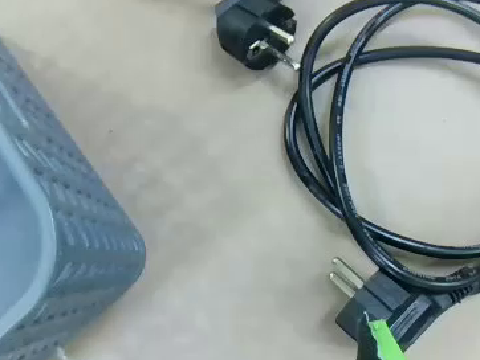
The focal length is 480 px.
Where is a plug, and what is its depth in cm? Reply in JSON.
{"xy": [257, 25], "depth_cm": 22.1}
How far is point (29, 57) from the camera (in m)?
0.264
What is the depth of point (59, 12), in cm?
26.5
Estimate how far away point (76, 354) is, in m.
0.247
